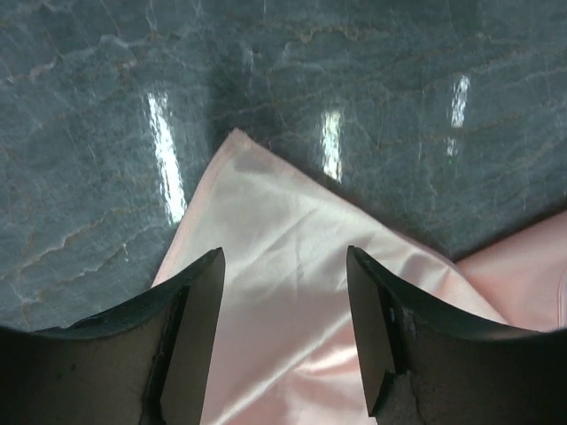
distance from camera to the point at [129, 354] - 6.3 cm.
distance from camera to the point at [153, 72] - 16.4 cm.
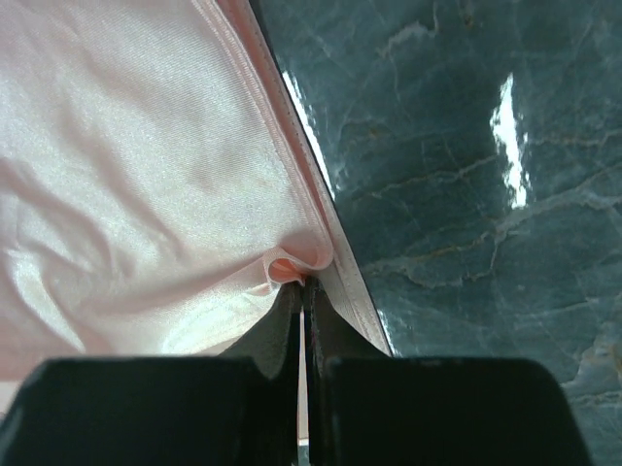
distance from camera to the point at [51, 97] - 13.9 cm.
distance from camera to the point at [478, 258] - 12.5 cm.
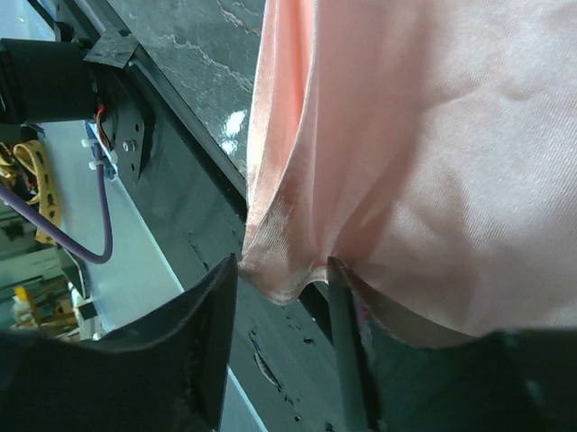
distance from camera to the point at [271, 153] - 13.9 cm.
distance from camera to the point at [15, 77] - 25.0 cm.
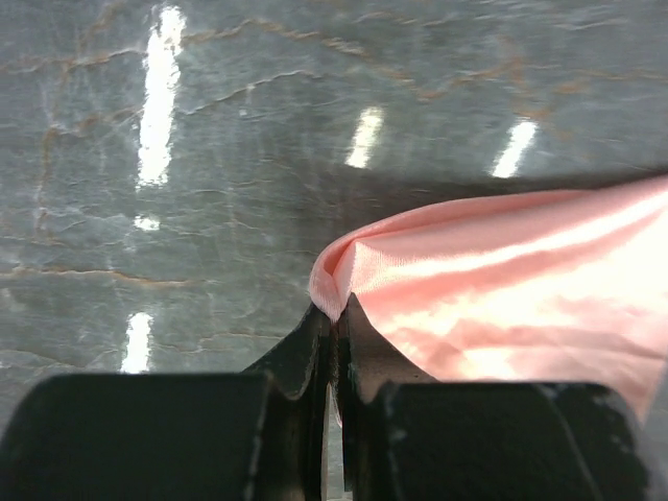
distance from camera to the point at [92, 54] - 13.6 cm.
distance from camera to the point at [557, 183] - 18.9 cm.
